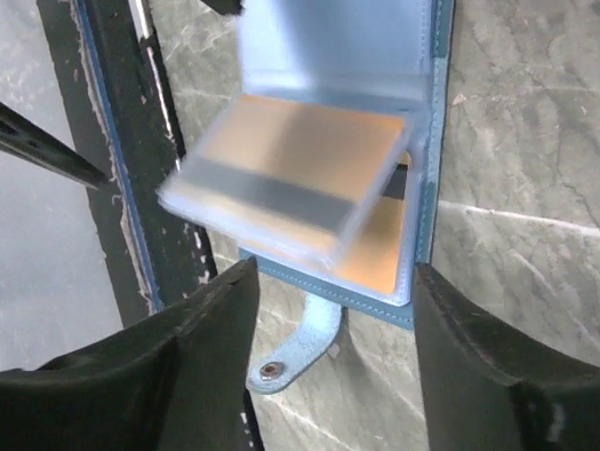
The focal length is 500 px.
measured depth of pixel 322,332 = 8.7 inches.
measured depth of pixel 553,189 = 5.7 inches.
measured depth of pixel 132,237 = 13.1 inches.
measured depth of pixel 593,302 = 5.7 inches.
